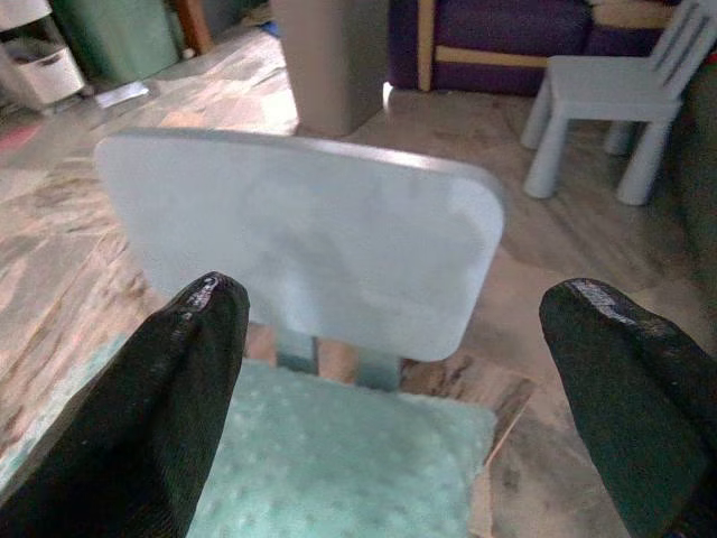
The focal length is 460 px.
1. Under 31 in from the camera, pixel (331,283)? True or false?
true
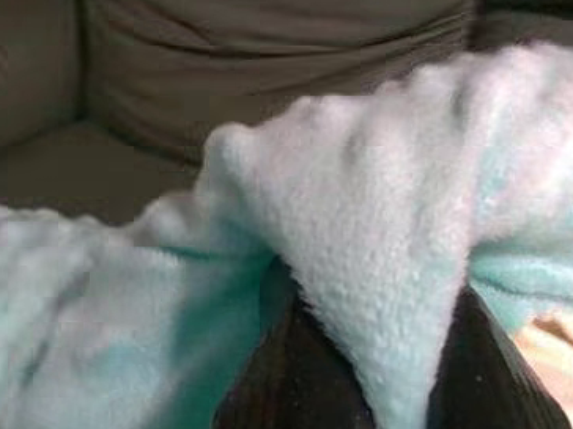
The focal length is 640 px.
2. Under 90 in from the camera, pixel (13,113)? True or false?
true
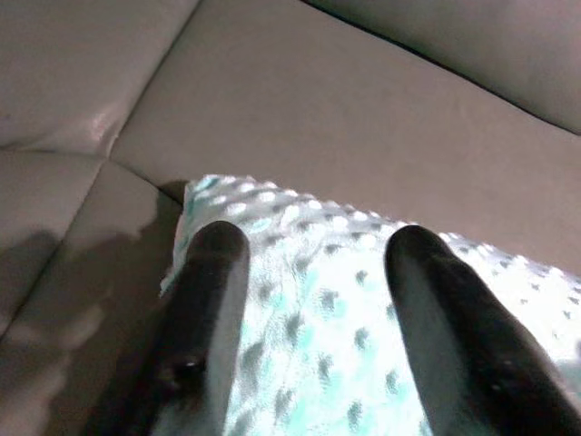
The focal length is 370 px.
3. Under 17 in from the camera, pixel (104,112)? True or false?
true
